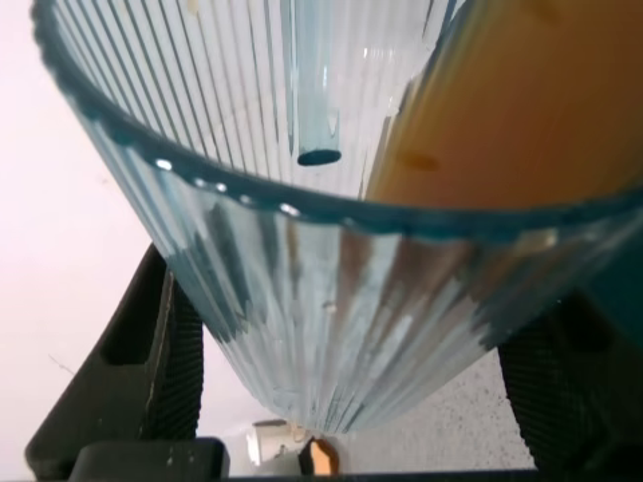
Seen from the camera, the point at <12, 386> lies at a depth of 62 centimeters.
Seen from the camera, the point at <101, 374> lies at a depth of 7 centimeters.
Seen from the camera, the point at <634, 443> lies at a depth of 7 centimeters.
Seen from the camera, the point at <60, 285> lies at a depth of 53 centimeters.
Seen from the camera, the point at <59, 459> lies at a depth of 6 centimeters.
Seen from the camera, the point at <44, 218> lies at a depth of 47 centimeters.
In the real scene, the point at <634, 443> and the point at <26, 347> are separated by 70 centimeters, point to point.
The point at <26, 347> lies at roughly 58 centimeters from the camera.
